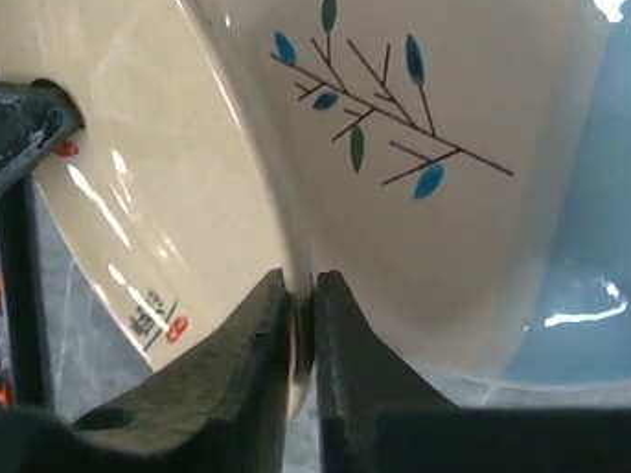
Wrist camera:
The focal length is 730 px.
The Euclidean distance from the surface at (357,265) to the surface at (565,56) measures 83 mm.
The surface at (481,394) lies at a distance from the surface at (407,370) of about 157 mm.
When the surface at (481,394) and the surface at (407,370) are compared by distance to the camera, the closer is the surface at (407,370).
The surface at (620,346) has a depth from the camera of 148 mm.
